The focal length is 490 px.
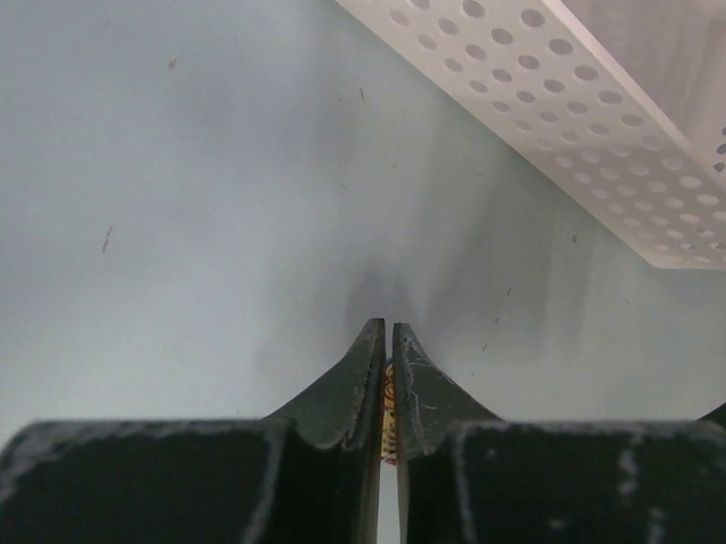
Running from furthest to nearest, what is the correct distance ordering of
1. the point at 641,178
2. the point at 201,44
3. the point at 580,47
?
the point at 641,178
the point at 201,44
the point at 580,47

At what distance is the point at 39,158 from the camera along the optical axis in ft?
0.527

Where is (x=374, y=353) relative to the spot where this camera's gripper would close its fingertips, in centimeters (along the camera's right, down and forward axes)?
(-0.4, 0.1, -3.5)

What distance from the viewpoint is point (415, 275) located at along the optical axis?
223mm

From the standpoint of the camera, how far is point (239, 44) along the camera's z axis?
0.188m

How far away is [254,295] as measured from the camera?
19.0 centimetres

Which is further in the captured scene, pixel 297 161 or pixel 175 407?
pixel 297 161

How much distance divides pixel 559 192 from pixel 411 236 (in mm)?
101

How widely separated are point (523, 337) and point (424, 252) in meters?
0.075

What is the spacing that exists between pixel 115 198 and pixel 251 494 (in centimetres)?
16.1

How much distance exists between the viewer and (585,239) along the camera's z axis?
0.896 feet

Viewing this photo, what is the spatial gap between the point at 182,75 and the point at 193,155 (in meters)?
0.029

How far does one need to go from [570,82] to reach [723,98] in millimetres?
213

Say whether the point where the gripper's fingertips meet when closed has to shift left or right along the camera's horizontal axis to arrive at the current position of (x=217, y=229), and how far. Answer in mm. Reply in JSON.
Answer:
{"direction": "left", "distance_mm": 61}

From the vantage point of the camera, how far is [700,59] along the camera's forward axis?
32.3 centimetres

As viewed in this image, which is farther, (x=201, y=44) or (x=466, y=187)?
(x=466, y=187)

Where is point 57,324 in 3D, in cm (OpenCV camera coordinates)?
(-9.8, 1.7, 16.3)

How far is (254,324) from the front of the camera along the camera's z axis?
19.0cm

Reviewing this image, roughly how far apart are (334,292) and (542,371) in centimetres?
12.9

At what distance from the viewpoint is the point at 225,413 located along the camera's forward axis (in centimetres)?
18.5

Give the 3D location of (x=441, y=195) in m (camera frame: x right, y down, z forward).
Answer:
(0.038, -0.036, 0.229)

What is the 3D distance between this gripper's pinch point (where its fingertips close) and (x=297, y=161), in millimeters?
86

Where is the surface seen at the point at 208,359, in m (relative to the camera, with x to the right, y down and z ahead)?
(-0.057, 0.032, 0.183)

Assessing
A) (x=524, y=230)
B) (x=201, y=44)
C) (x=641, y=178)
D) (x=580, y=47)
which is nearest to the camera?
(x=580, y=47)

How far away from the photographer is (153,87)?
175 millimetres

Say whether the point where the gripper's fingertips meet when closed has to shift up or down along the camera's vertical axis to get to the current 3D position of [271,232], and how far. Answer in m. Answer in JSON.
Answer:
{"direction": "up", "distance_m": 0.033}

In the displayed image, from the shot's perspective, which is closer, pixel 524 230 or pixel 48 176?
pixel 48 176
